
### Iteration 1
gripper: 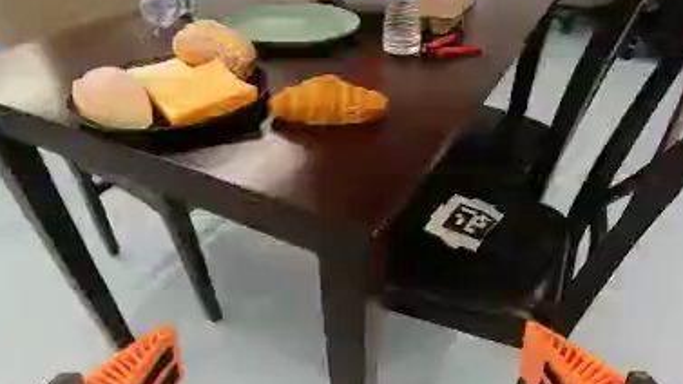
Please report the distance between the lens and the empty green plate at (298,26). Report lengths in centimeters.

83.3


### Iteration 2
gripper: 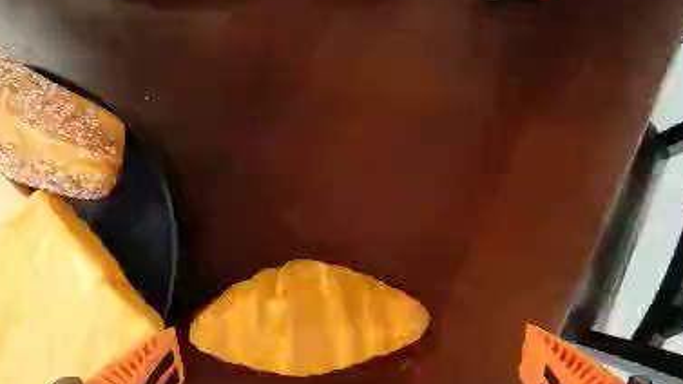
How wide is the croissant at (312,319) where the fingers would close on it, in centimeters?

6.5

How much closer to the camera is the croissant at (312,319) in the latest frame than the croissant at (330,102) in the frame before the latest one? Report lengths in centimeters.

26.4

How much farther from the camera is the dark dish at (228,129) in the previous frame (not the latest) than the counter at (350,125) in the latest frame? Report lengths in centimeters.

22.0

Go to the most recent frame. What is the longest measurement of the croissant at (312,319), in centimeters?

14.1

